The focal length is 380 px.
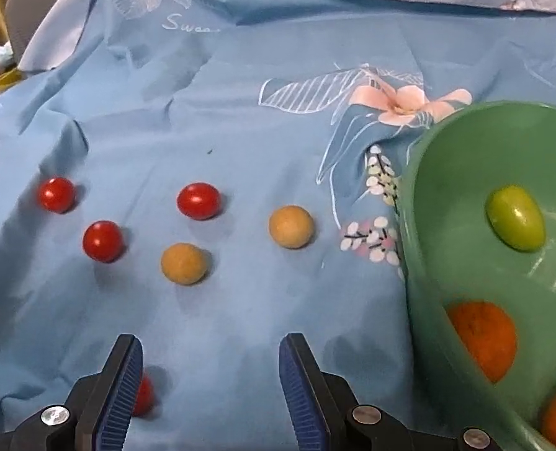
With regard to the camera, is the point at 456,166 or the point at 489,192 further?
the point at 489,192

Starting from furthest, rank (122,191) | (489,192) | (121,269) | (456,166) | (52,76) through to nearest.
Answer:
(52,76) > (122,191) > (121,269) > (489,192) > (456,166)

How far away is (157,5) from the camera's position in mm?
510

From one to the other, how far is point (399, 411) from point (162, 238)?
0.190m

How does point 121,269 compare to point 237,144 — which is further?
point 237,144

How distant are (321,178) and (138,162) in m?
0.165

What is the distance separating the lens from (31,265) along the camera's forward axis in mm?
253

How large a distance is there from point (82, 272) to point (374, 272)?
19.6 cm

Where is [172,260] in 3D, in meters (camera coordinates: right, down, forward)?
(-0.061, 0.020, 0.217)

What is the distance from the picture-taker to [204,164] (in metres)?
0.305

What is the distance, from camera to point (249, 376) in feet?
0.585

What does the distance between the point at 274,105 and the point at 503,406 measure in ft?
0.927

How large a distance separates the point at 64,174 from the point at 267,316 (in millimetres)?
241

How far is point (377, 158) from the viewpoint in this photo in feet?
0.756

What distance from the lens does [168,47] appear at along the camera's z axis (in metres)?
0.474

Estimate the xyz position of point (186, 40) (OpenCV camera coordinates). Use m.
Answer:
(-0.113, -0.249, 0.458)

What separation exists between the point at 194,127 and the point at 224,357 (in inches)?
8.40

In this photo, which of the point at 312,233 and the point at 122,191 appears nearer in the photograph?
the point at 312,233

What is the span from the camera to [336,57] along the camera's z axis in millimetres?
394

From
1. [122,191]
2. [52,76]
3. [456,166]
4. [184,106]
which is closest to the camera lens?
[456,166]

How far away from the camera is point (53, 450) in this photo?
0.179 feet

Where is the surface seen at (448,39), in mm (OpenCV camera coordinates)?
(223, -232, 406)

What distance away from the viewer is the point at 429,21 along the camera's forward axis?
448mm
